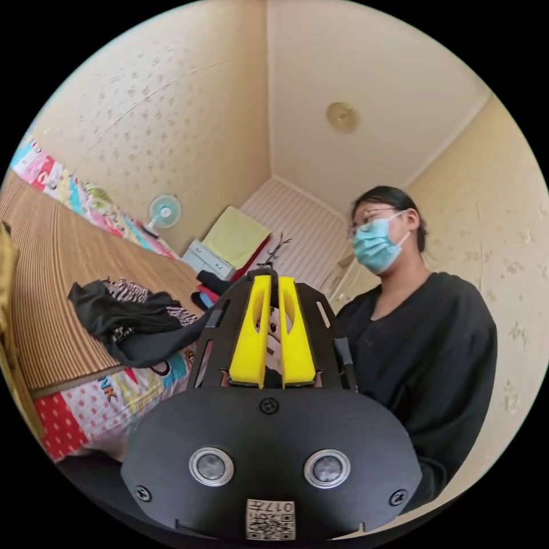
The actual distance between point (x=353, y=145) and point (x=211, y=221) is close to 325cm.
The actual distance between point (x=270, y=196) and point (x=293, y=194) is close to 64cm.
The actual distance between point (x=300, y=164) and point (x=167, y=230) is close to 321cm.
Between point (x=270, y=196) and point (x=303, y=168), the object deeper in the scene is point (x=270, y=196).
From the lens, point (x=211, y=221) is about 329cm away.
